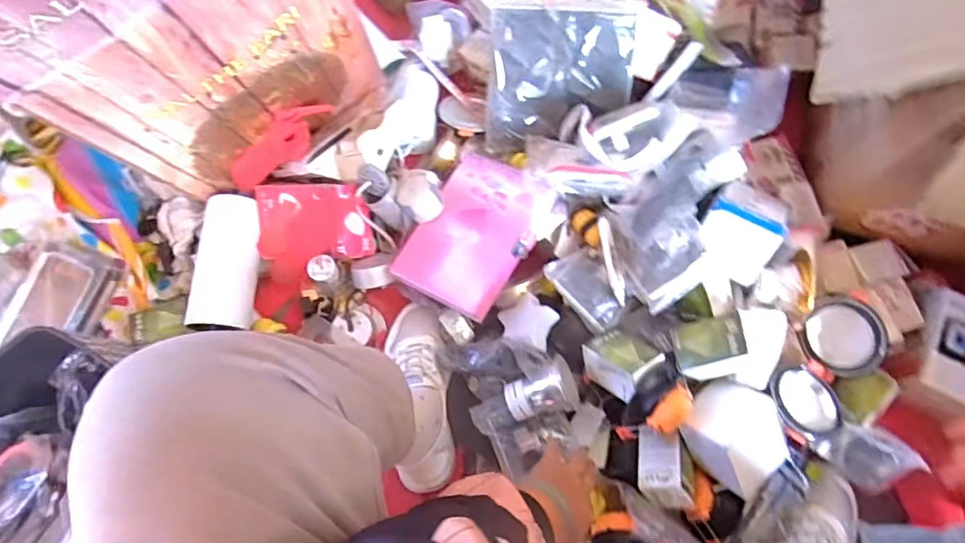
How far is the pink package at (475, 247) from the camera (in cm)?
72.0
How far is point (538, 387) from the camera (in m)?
0.627
